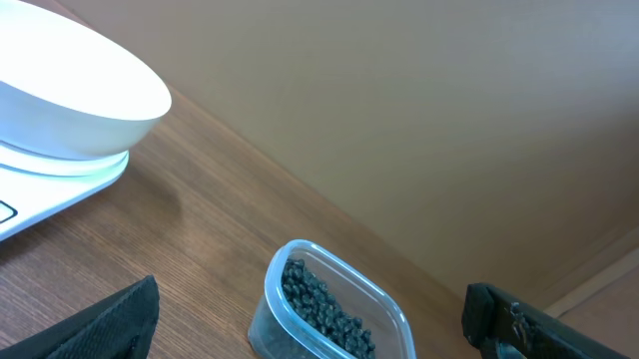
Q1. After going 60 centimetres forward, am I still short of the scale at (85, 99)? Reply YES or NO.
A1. NO

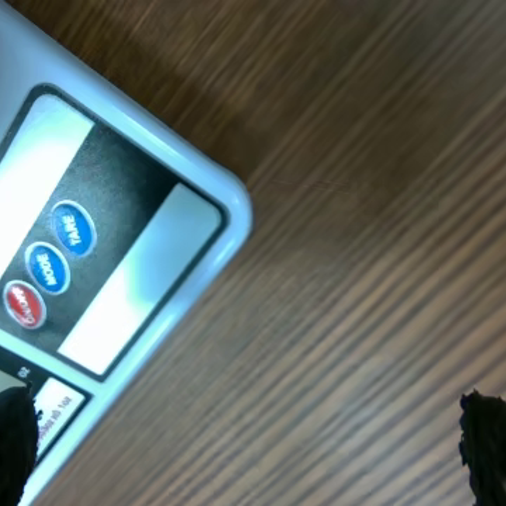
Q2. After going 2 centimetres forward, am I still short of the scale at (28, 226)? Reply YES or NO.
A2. YES

